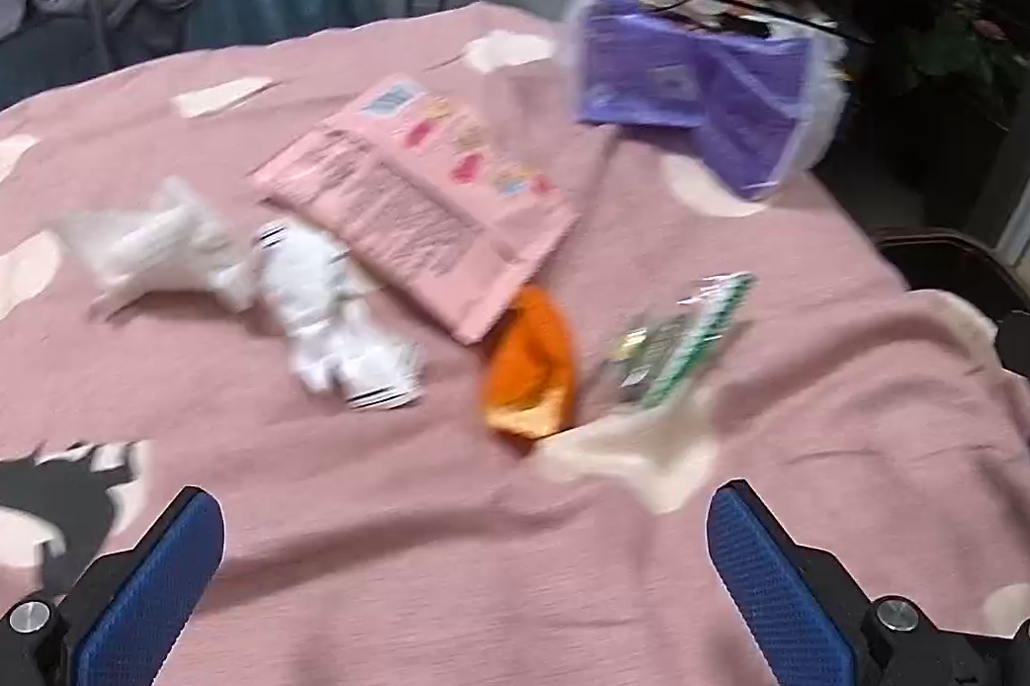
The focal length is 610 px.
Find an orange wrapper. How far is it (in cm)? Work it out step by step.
Location: (531, 372)
Edges: (487, 363), (576, 369)
Size in pixels = sqrt((576 - 487)^2 + (369 - 363)^2) = 89 px
Real size ≈ 3.7 cm
Distance = focal length * real size / size in pixels = 610 * 3.7 / 89 = 25.4 cm
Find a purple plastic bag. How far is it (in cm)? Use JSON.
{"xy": [702, 90], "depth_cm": 27.5}
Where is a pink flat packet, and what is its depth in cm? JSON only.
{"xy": [415, 204], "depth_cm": 27.9}
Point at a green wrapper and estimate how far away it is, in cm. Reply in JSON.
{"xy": [686, 349], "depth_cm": 20.1}
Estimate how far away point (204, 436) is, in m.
0.190
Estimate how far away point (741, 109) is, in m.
0.264
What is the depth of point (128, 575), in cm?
7.6
